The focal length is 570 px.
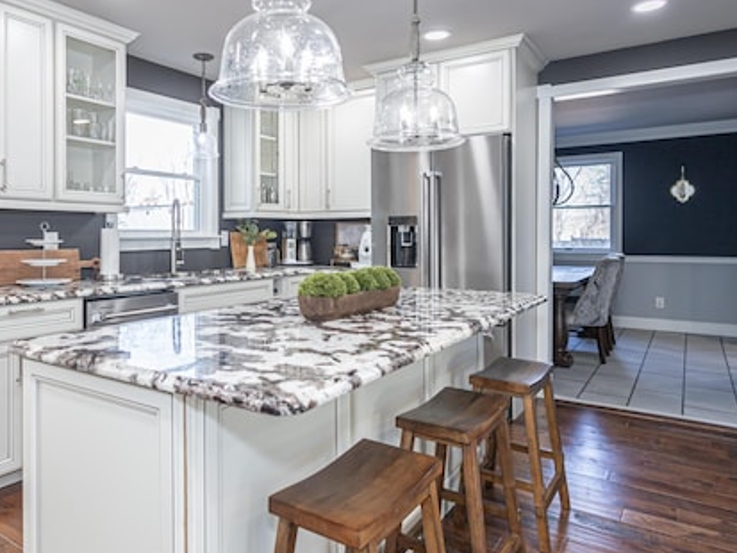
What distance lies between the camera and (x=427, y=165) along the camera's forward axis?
3.96 metres

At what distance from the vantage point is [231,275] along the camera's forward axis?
372 cm

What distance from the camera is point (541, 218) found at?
422 centimetres

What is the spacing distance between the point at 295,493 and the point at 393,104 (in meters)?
1.67

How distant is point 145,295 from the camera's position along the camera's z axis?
117 inches

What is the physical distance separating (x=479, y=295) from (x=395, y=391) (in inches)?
32.8

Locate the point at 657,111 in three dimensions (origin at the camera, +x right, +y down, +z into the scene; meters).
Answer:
(2.96, -1.73, 6.19)

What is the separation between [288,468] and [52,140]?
2.35m

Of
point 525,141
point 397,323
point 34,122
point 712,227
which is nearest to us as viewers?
point 397,323

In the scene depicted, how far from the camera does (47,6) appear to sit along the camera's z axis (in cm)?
275

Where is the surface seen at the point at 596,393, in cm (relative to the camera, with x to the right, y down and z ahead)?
(167, 86, 450)

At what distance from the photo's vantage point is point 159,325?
1.77 meters

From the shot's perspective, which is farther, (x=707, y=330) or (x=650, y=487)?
(x=707, y=330)

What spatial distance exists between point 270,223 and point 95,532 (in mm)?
3774

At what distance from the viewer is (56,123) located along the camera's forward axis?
285 centimetres

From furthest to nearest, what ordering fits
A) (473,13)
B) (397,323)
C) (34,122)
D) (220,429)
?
1. (473,13)
2. (34,122)
3. (397,323)
4. (220,429)

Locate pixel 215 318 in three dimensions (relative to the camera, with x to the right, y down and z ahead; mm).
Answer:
(-538, 145, 1931)

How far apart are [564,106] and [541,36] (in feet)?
7.07

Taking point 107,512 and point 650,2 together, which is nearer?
point 107,512

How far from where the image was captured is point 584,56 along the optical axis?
4.15 metres

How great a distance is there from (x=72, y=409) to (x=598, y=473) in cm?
258

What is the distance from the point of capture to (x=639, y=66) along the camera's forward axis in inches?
158

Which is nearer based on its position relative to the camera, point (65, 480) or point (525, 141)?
point (65, 480)
